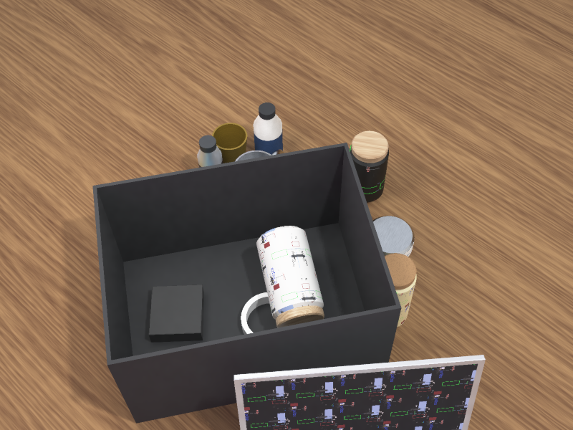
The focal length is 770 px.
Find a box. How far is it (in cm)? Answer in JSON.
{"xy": [177, 313], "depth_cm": 126.1}
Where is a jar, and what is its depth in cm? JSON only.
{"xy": [290, 276], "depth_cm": 120.1}
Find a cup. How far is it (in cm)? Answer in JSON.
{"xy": [230, 140], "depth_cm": 145.7}
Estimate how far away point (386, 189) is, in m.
1.438
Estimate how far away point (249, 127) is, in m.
1.529
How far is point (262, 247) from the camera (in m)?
1.240
